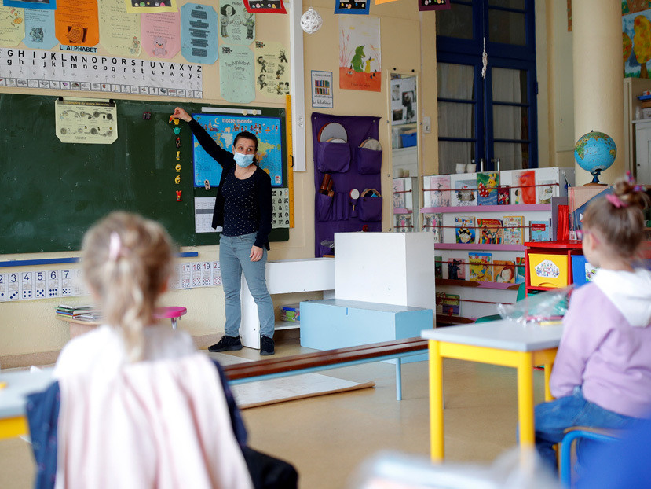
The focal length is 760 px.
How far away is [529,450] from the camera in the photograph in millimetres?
555

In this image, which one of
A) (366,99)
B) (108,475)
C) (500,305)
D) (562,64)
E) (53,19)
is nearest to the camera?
(108,475)

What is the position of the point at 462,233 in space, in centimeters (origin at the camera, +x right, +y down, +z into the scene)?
(118, -10, 659)

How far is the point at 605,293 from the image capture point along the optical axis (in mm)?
2243

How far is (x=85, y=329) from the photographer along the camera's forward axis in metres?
5.12

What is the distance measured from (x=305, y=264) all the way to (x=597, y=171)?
230cm

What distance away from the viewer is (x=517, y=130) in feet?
27.9

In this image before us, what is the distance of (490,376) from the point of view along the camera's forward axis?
185 inches

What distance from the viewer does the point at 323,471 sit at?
299 centimetres

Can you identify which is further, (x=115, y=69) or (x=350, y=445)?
(x=115, y=69)

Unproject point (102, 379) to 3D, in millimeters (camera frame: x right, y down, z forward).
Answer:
(-432, 261, 1488)

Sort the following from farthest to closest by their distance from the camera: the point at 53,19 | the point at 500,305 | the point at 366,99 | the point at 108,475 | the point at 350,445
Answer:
the point at 366,99, the point at 53,19, the point at 350,445, the point at 500,305, the point at 108,475

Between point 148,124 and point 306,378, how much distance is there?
225cm

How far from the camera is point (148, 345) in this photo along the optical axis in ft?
5.29

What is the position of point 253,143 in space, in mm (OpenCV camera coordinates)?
(-524, -733, 5553)

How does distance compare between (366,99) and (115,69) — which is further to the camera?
(366,99)

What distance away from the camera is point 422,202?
22.7 ft

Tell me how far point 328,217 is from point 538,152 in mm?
3355

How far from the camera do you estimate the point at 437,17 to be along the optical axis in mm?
7746

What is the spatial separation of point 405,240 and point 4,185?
273 centimetres

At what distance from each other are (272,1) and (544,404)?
327 centimetres

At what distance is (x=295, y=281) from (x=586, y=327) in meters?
3.83
